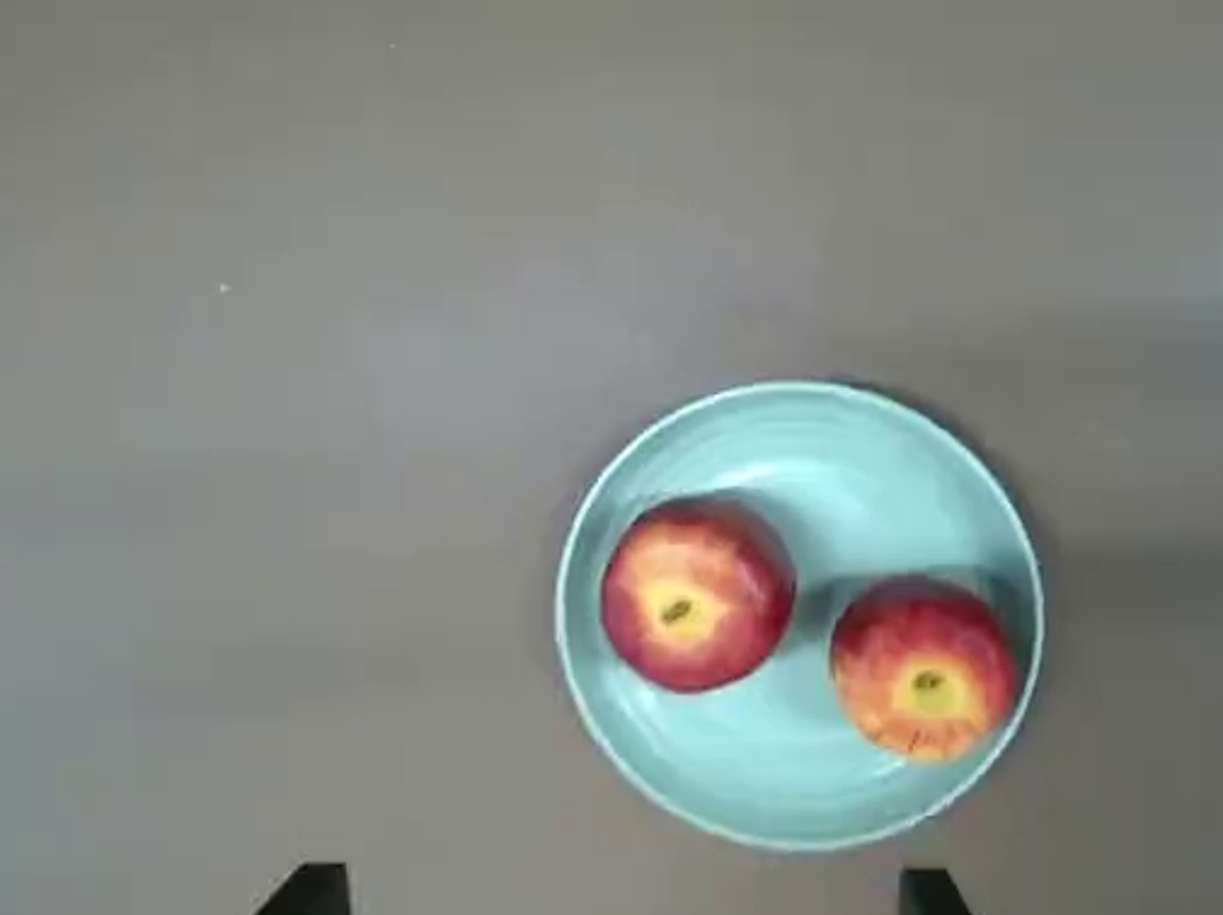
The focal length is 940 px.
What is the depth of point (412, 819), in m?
0.47
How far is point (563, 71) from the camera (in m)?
0.38
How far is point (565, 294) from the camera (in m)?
0.40
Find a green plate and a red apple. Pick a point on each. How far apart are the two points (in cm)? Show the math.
Green plate: at (873, 492), depth ~ 38.6 cm
Red apple: at (701, 574), depth ~ 34.4 cm
Gap across the image ~ 7.9 cm
Depth gap = 38.6 - 34.4 = 4.2 cm
Distance = sqrt(gap across the image**2 + depth gap**2) = sqrt(7.9**2 + 4.2**2) = 8.9 cm
